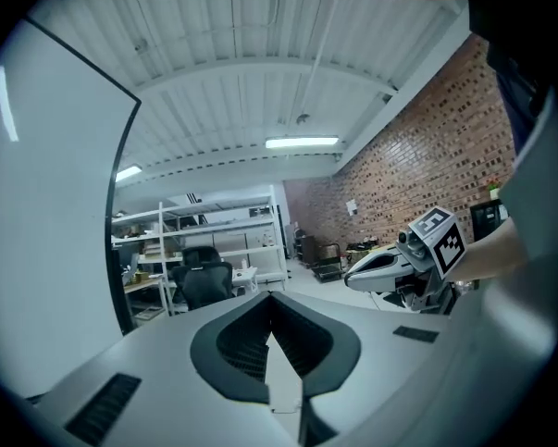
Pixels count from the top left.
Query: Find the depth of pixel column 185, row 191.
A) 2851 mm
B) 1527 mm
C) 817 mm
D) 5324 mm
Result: A
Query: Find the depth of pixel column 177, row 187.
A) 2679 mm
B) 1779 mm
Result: A
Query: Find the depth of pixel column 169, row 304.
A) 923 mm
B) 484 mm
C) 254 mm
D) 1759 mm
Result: D
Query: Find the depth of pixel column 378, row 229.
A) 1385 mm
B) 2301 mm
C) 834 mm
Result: B
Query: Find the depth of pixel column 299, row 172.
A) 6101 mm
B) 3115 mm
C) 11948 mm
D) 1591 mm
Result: B
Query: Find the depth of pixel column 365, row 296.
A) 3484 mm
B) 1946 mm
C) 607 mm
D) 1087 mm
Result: B
